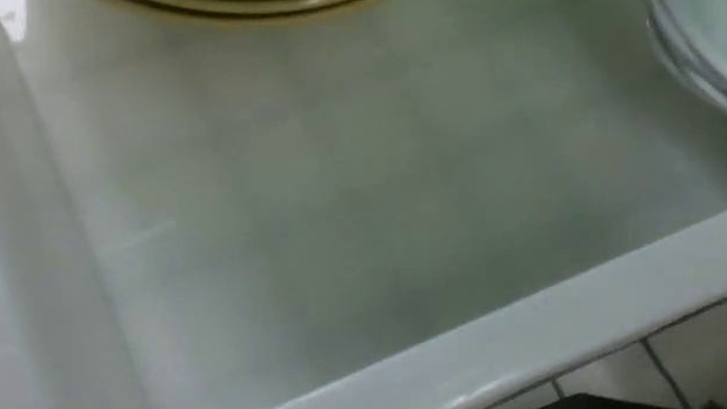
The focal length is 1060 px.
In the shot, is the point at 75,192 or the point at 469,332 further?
the point at 75,192

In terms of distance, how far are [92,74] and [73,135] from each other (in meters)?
0.03

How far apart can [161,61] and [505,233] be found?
0.16 metres

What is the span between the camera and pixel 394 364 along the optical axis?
0.853ft

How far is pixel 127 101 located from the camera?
43.3 cm

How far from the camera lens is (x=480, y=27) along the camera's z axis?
1.500 ft

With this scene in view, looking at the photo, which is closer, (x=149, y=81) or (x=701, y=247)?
(x=701, y=247)

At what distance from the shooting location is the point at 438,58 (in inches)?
17.73

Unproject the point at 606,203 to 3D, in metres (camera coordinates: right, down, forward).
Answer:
(0.098, 0.000, 0.433)

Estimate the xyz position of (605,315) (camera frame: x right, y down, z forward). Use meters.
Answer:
(0.061, 0.028, 0.268)

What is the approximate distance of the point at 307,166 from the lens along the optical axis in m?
0.43

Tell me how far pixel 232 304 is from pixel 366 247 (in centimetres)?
5.7

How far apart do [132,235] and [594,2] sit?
22.1 cm

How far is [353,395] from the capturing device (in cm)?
25.6

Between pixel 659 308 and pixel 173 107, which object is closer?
pixel 659 308

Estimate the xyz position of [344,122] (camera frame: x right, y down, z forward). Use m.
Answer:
(-0.008, -0.034, 0.437)

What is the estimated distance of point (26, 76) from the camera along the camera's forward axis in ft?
1.42

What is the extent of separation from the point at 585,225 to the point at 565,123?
0.146 feet

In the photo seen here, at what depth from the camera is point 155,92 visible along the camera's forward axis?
435mm

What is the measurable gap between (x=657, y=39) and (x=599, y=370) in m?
0.13

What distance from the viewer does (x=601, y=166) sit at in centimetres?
43.9
